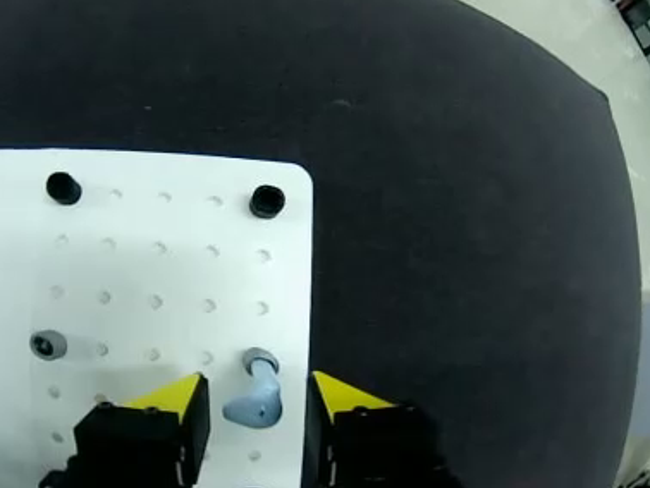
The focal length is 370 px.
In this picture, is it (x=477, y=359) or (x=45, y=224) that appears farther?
(x=477, y=359)

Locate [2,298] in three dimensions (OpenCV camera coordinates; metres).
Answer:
(-0.125, 0.022, 0.100)

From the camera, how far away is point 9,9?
0.385 feet

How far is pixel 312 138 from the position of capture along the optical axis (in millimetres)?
160

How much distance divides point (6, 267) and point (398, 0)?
0.272 m

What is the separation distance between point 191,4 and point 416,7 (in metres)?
0.152

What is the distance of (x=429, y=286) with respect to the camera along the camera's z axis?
0.167 meters

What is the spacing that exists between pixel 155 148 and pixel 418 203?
123 millimetres

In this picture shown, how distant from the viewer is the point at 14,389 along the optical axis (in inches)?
3.75

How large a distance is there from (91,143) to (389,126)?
14.1cm

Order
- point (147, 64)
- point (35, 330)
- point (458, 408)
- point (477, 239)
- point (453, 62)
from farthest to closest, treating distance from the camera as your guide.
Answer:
point (453, 62) > point (477, 239) > point (458, 408) > point (147, 64) > point (35, 330)

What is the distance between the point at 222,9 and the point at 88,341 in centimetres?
17.4

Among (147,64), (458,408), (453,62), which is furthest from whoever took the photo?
(453,62)

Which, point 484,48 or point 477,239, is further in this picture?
point 484,48

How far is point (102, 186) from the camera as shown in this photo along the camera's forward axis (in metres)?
0.123

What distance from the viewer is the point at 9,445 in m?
0.088

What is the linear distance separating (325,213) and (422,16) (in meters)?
0.169

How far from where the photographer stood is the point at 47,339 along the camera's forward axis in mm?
97

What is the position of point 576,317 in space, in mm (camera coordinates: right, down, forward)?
(181, 50, 209)

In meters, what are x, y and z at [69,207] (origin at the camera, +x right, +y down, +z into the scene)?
(-0.099, -0.015, 0.117)

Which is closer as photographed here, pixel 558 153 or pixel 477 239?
pixel 477 239

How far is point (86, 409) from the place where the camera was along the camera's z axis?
106 mm

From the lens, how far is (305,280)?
0.144 meters
